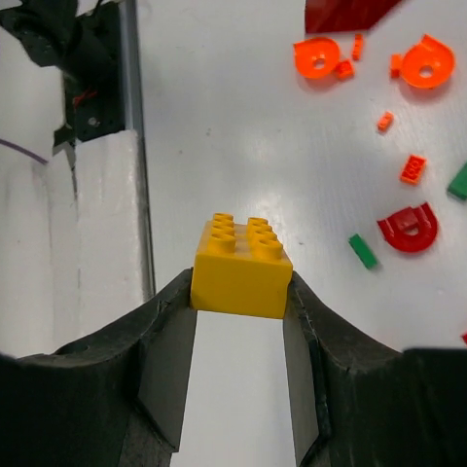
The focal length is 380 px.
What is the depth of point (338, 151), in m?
0.383
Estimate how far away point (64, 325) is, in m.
0.452
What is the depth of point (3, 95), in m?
0.582
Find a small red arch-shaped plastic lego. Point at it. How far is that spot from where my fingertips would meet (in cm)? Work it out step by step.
Where the fingertips would meet: pixel (240, 279), depth ≈ 14.9 cm
Small red arch-shaped plastic lego: pixel (412, 229), depth ≈ 33.6 cm
Forward = object depth - fingertip depth = 33.6 - 14.9 = 18.7 cm
Right of the fingertips ≈ 14.5 cm
Down from the fingertips ≈ -2.1 cm
Distance = √(forward² + right² + down²) = √(18.7² + 14.5² + (-2.1)²) = 23.8 cm
